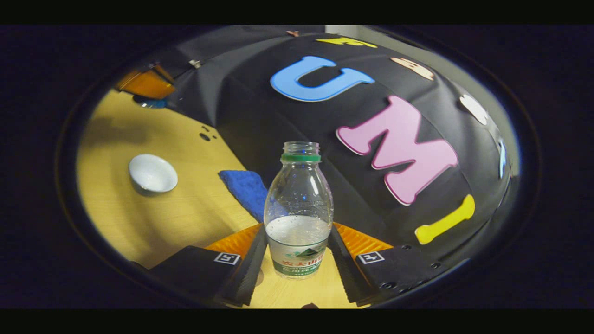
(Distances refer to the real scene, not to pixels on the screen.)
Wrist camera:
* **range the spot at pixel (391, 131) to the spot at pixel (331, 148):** 23.6 centimetres
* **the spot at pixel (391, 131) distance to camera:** 43.1 centimetres
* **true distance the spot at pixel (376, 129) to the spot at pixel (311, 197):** 48.7 centimetres
